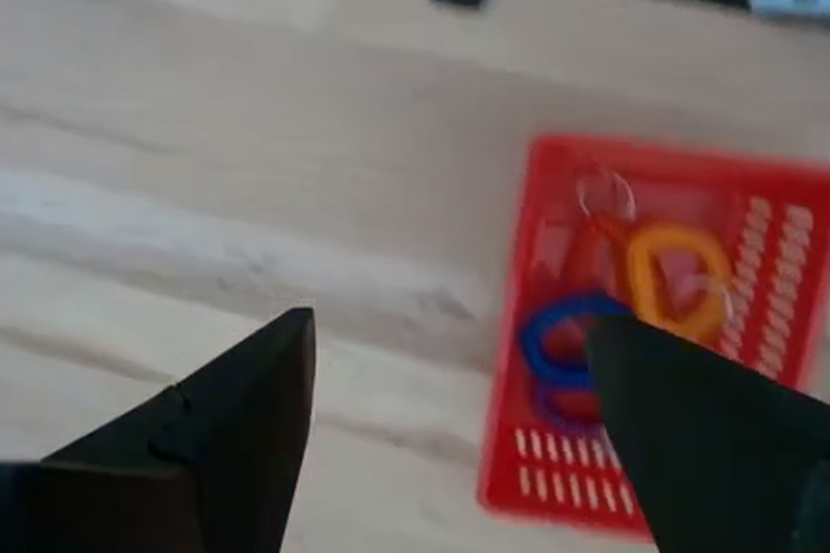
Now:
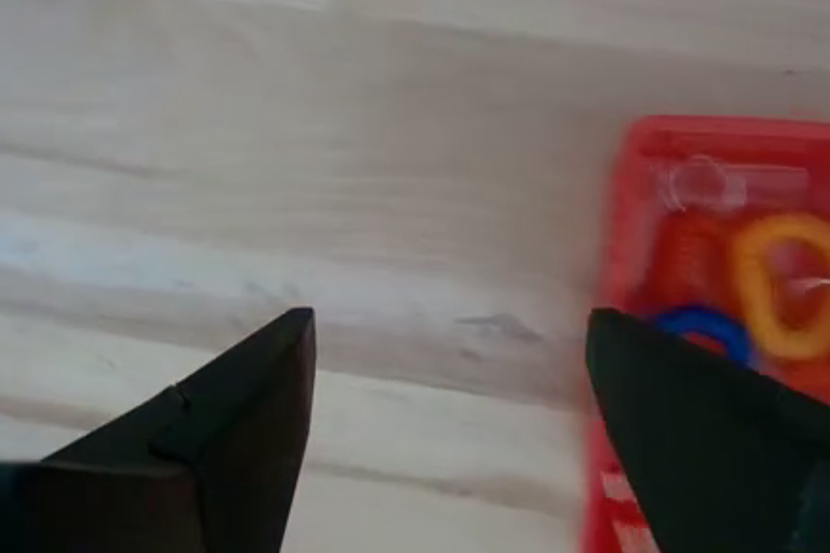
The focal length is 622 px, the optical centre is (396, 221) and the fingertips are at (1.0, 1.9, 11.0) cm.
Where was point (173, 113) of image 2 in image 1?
[186, 104]
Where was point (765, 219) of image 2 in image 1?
[655, 228]
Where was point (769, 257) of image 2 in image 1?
[658, 259]
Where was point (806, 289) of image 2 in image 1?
[688, 289]
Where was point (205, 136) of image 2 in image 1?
[210, 125]
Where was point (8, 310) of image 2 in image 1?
[31, 256]
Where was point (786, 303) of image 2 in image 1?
[670, 299]
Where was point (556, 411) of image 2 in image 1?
[478, 376]
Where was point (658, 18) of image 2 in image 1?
[582, 59]
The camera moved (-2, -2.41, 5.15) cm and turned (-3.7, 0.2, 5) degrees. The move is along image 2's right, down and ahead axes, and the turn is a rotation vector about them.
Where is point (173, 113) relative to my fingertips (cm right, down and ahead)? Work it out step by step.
Same point in image 1: (186, 104)
Lens distortion: small
Without the rotation = (186, 104) rotated by (3.7, -0.2, -5) degrees = (169, 81)
Disparity in y = 81 - 113 = -32 px
Pixels from centre = 81 - 221 = -140 px
Depth = (focal length * move down - pixels from centre * move ahead) / disparity = (622 * (-2.41) - (-140) * 5.15) / (-32) = (-1499.02 - (-721)) / (-32) = -778.02 / (-32) = 24.3 cm
Right of the camera = (x - centre x) * depth / focal length = (173 - 396) * 24.3 / 622 = -8.7 cm
Down from the camera = (y - centre y) * depth / focal length = (113 - 221) * 24.3 / 622 = -4.2 cm
From the fingertips = (right, down, depth) - fingertips = (-8.7, -4.2, 24.3) - (1.0, 1.9, 11.0) = (-9.7, -6.1, 13.3) cm
If I closed now, would that point be between the fingertips? no
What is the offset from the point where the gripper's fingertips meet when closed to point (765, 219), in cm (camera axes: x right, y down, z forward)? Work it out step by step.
Same point in image 1: (655, 228)
Lens distortion: small
Without the rotation = (655, 228) rotated by (3.7, -0.2, -5) degrees = (651, 165)
Disparity in x = 651 - 765 = -114 px
Pixels from centre = 651 - 396 = 255 px
Depth = (focal length * move right - pixels from centre * move ahead) / disparity = (622 * (-2) - 255 * 5.15) / (-114) = (-1244 - 1313.25) / (-114) = -2557.25 / (-114) = 22.4 cm
Right of the camera = (x - centre x) * depth / focal length = (765 - 396) * 22.4 / 622 = 13.3 cm
Down from the camera = (y - centre y) * depth / focal length = (219 - 221) * 22.4 / 622 = -0.1 cm
From the fingertips = (right, down, depth) - fingertips = (13.3, -0.1, 22.4) - (1.0, 1.9, 11.0) = (12.3, -2.0, 11.4) cm
If I closed now, would that point be between the fingertips? no
